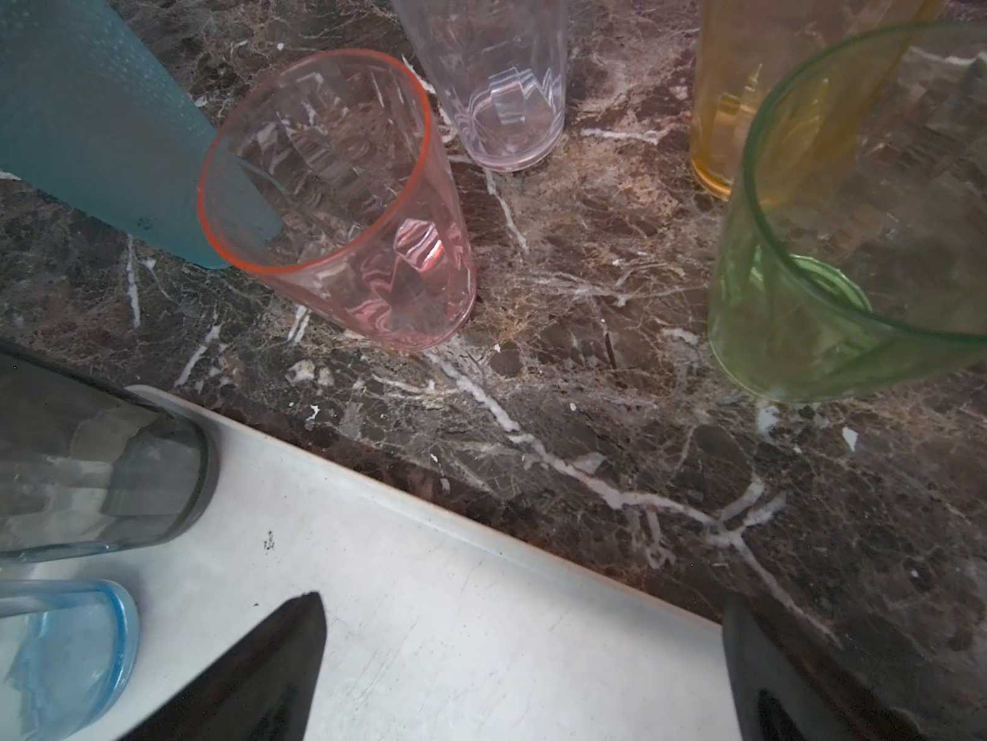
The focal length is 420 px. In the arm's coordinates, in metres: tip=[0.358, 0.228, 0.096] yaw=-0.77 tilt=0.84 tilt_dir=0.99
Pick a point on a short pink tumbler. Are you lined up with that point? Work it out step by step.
Short pink tumbler: pixel (330, 142)
Going straight down, the gripper lands at: (555, 589)
Gap right in the image ≈ -0.078 m
Gap up in the image ≈ 0.160 m
Image right, in the arm's axes = (cos(yaw), sin(yaw)) = (cos(-0.77), sin(-0.77)) = (0.718, -0.696)
Image up, in the arm's axes = (-sin(yaw), cos(yaw)) = (0.696, 0.718)
Move = gap right * image right + gap up * image up = -0.078 * (0.718, -0.696) + 0.160 * (0.696, 0.718) = (0.055, 0.169) m
New position = tip + move = (0.358, 0.228) + (0.055, 0.169) = (0.413, 0.397) m
Distance to move = sqrt(0.055^2 + 0.169^2) = 0.178 m
Lined up (within 0.02 m)? 0.178 >= 0.02, so no
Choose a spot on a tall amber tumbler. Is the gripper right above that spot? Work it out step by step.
Tall amber tumbler: pixel (757, 37)
Going straight down, the gripper lands at: (555, 589)
Gap right in the image ≈ 0.082 m
Gap up in the image ≈ 0.161 m
Image right, in the arm's axes = (cos(yaw), sin(yaw)) = (cos(-0.77), sin(-0.77)) = (0.718, -0.696)
Image up, in the arm's axes = (-sin(yaw), cos(yaw)) = (0.696, 0.718)
Move = gap right * image right + gap up * image up = 0.082 * (0.718, -0.696) + 0.161 * (0.696, 0.718) = (0.171, 0.059) m
New position = tip + move = (0.358, 0.228) + (0.171, 0.059) = (0.529, 0.287) m
Distance to move = sqrt(0.171^2 + 0.059^2) = 0.181 m
Lined up (within 0.02 m)? 0.181 >= 0.02, so no
